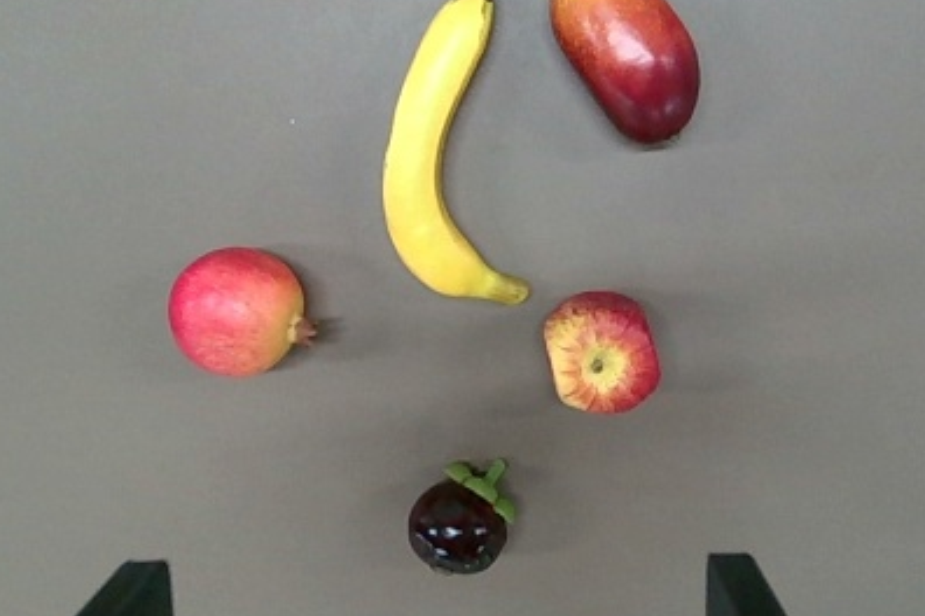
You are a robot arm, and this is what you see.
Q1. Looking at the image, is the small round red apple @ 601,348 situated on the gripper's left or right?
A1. right

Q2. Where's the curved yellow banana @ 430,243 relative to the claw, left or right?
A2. left

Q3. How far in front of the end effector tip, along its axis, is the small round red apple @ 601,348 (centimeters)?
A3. 34.6 centimeters

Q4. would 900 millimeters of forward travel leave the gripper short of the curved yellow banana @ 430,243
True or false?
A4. false

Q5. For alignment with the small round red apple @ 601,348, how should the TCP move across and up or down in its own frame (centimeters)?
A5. right: 6.5 centimeters; down: 3.2 centimeters

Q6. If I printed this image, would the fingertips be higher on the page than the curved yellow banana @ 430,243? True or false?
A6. false

